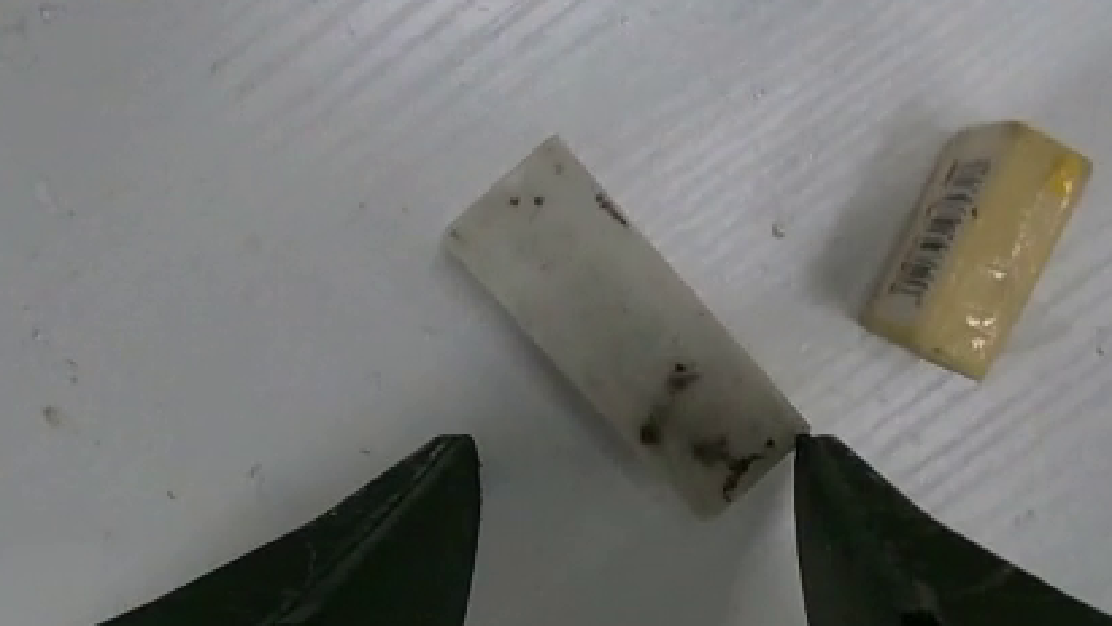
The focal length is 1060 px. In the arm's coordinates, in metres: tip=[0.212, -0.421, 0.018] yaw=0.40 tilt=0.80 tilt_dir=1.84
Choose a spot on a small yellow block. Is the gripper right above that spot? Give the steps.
Small yellow block: pixel (978, 244)
Going straight down, the gripper lands at: (625, 451)
Error right in the image ≈ 0.044 m
Error up in the image ≈ 0.029 m
Image right, in the arm's axes = (cos(yaw), sin(yaw)) = (cos(0.40), sin(0.40)) = (0.921, 0.389)
Image up, in the arm's axes = (-sin(yaw), cos(yaw)) = (-0.389, 0.921)
Move = error right × image right + error up × image up = 0.044 × (0.921, 0.389) + 0.029 × (-0.389, 0.921) = (0.029, 0.044) m
Goal = tip + move = (0.212, -0.421) + (0.029, 0.044) = (0.241, -0.377) m
Distance to move = √(0.029² + 0.044²) = 0.053 m
Lined up (within 0.02 m)? 0.053 ≥ 0.02, so no
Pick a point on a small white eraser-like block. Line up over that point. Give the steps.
Small white eraser-like block: pixel (624, 322)
Going straight down, the gripper lands at: (625, 451)
Error right in the image ≈ 0.000 m
Error up in the image ≈ 0.018 m
Image right, in the arm's axes = (cos(yaw), sin(yaw)) = (cos(0.40), sin(0.40)) = (0.921, 0.389)
Image up, in the arm's axes = (-sin(yaw), cos(yaw)) = (-0.389, 0.921)
Move = error right × image right + error up × image up = 0.000 × (0.921, 0.389) + 0.018 × (-0.389, 0.921) = (-0.007, 0.017) m
Goal = tip + move = (0.212, -0.421) + (-0.007, 0.017) = (0.205, -0.404) m
Distance to move = √((-0.007)² + 0.017²) = 0.018 m
Lined up before moving (within 0.02 m)? 0.018 < 0.02, so yes
